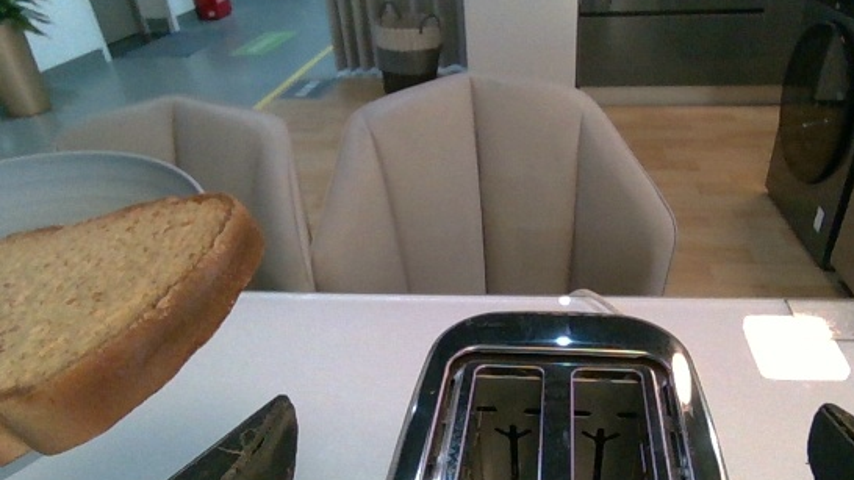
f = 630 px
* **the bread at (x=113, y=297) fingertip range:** 15.8 cm
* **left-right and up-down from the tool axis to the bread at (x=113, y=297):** left: 12.8 cm; down: 3.0 cm
